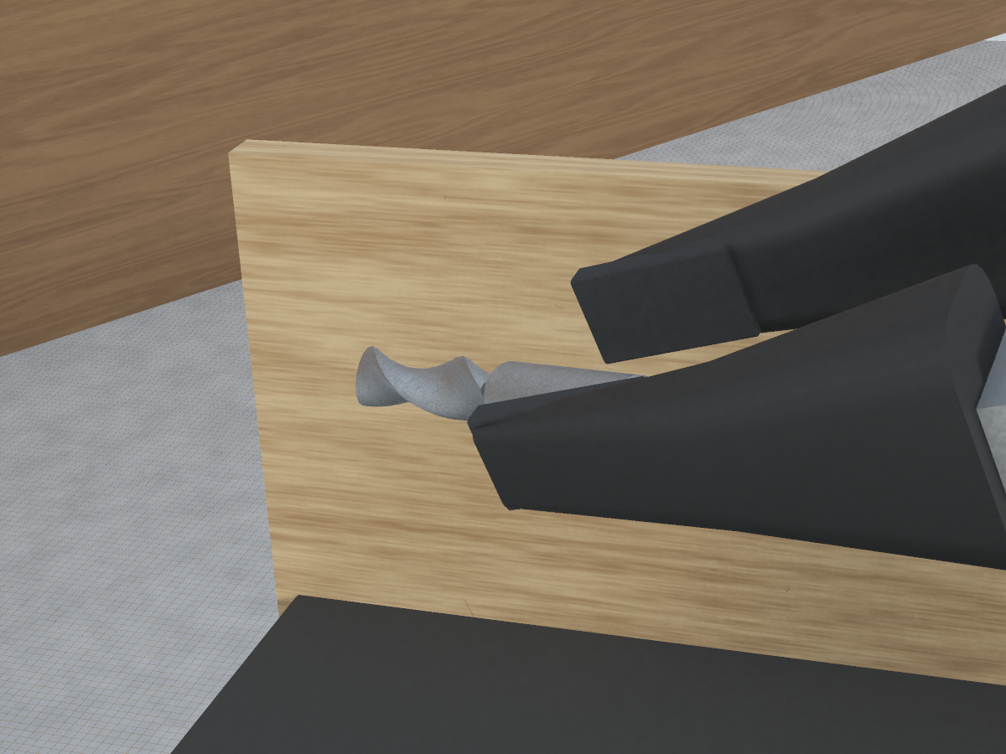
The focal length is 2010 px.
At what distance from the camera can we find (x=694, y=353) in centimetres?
87.3

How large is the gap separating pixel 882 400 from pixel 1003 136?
79 millimetres

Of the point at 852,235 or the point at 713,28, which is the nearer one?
the point at 852,235

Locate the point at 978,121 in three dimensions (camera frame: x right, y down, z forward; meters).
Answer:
(0.084, -0.045, 0.357)

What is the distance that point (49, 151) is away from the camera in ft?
10.413

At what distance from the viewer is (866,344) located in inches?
11.72

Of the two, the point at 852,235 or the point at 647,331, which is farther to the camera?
the point at 647,331

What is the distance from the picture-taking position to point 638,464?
0.332 metres

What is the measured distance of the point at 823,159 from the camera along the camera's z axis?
392.5 cm

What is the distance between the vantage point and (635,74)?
396.1 cm

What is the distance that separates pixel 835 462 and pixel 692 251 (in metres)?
0.089

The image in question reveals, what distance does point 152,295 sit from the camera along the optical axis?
3.379 meters

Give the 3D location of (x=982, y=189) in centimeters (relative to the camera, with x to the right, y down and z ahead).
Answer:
(8.5, -3.3, 35.6)

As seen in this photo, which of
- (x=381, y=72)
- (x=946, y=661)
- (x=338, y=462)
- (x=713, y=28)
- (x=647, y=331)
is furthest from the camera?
(x=713, y=28)

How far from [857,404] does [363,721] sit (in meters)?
0.622

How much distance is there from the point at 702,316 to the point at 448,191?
1.632ft

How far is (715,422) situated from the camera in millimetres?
316

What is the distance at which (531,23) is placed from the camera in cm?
374.7

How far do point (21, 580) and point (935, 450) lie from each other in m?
2.372

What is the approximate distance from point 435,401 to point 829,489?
11.0cm

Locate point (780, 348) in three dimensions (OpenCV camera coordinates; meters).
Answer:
(0.044, -0.005, 0.316)

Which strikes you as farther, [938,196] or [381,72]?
[381,72]

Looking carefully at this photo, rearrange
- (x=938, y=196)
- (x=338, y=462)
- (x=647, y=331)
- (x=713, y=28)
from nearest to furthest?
(x=938, y=196)
(x=647, y=331)
(x=338, y=462)
(x=713, y=28)
